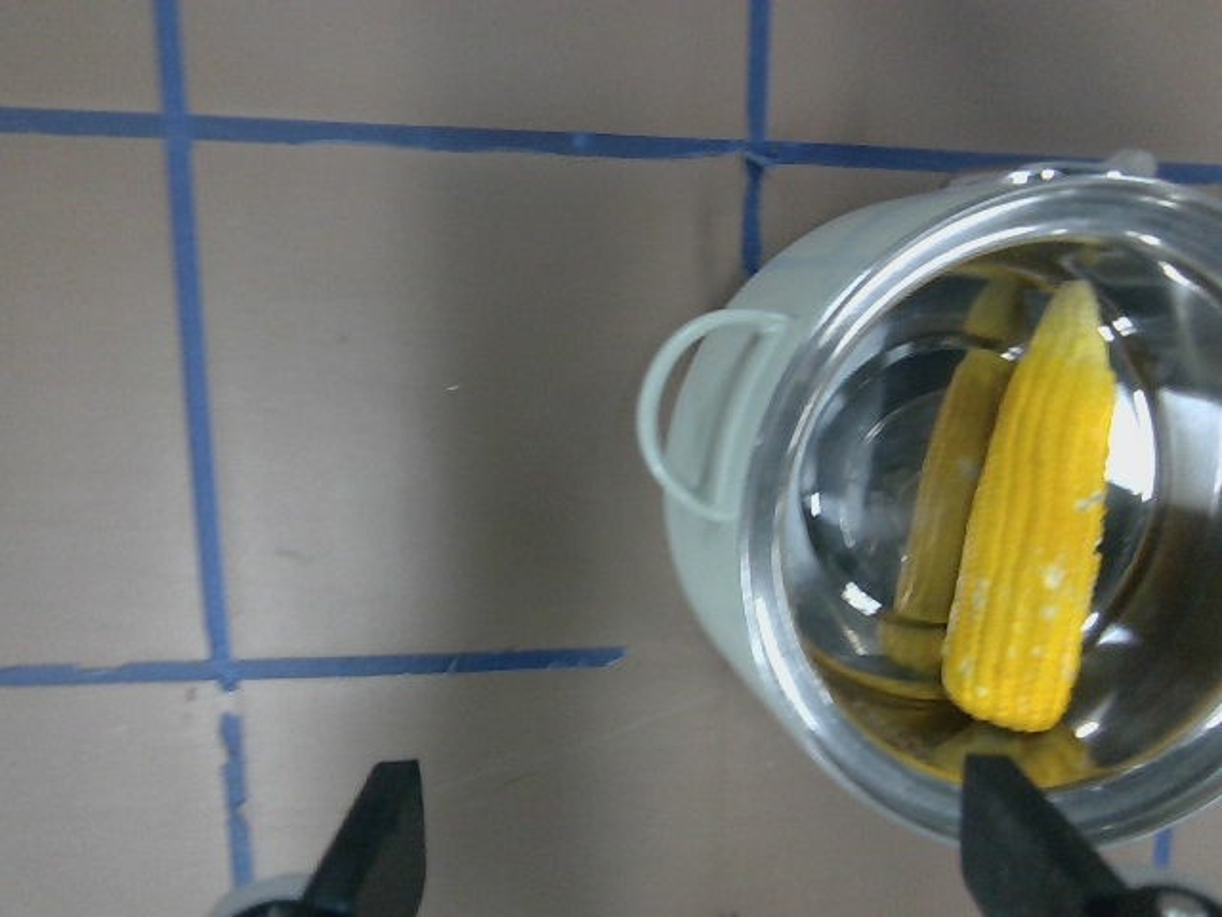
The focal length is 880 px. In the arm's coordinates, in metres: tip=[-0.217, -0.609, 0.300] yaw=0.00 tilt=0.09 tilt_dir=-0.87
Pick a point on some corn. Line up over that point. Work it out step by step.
Corn: at (1028, 568)
Going straight down, the gripper lands at: (609, 480)
Error right in the picture: about 0.162 m
Error up in the picture: about -0.019 m
Picture right, in the arm's axes = (cos(yaw), sin(yaw)) = (cos(0.00), sin(0.00)) = (1.000, 0.000)
Picture up, in the arm's axes = (-sin(yaw), cos(yaw)) = (0.000, 1.000)
Move = error right * picture right + error up * picture up = 0.162 * (1.000, 0.000) + (-0.019) * (0.000, 1.000) = (0.162, -0.019) m
Goal = tip + move = (-0.217, -0.609) + (0.162, -0.019) = (-0.055, -0.628) m
Distance to move = sqrt(0.162^2 + (-0.019)^2) = 0.163 m
Lined up to begin with (within 0.02 m)? 0.163 >= 0.02, so no
